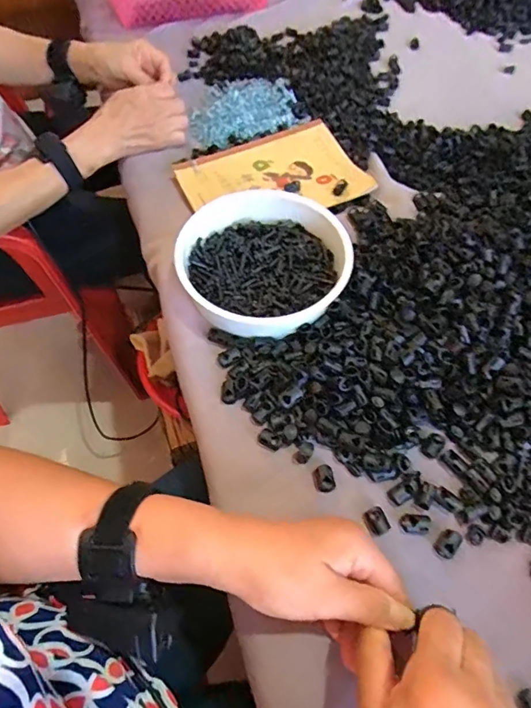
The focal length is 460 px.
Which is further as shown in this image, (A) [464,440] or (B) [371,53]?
(B) [371,53]

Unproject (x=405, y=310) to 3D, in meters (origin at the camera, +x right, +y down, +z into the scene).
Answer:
(0.127, -0.040, 0.416)

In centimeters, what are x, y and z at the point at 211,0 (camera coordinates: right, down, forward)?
(-8.8, -57.0, 73.4)

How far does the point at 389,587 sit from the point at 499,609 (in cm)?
10.7

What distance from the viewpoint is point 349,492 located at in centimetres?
35.8

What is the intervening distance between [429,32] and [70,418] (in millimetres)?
1010

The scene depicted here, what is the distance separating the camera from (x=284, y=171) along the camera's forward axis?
1.836 ft

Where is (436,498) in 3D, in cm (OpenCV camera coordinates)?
(13.1, 11.1, 35.0)

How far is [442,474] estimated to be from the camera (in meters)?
0.37

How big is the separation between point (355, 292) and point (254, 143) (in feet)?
0.89

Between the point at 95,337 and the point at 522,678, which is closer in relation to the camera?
the point at 522,678

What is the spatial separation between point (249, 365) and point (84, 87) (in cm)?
50.2

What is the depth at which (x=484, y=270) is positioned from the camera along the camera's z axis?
414 millimetres

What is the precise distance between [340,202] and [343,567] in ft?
1.33

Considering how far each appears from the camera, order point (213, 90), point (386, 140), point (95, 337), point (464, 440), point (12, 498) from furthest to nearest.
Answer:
point (95, 337)
point (213, 90)
point (386, 140)
point (464, 440)
point (12, 498)

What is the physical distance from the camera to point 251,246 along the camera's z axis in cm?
46.2

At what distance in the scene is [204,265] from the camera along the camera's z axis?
0.45 meters

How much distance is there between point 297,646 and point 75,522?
17.2cm

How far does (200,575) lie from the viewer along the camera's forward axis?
272mm

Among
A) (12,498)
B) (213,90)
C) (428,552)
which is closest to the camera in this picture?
(12,498)

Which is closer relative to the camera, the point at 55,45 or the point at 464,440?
the point at 464,440

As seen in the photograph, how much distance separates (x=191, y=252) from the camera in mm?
452

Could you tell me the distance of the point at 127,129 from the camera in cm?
56.9
